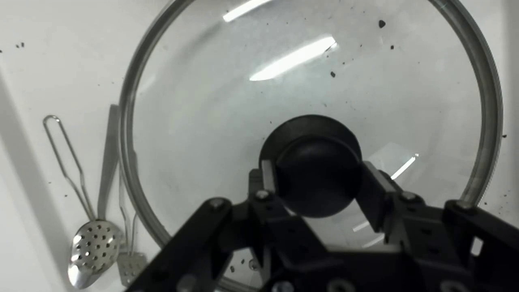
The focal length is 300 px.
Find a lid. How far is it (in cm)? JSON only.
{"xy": [244, 64], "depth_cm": 26.0}
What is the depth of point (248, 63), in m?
0.260
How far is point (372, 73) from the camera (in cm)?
26.1
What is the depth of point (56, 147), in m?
0.275
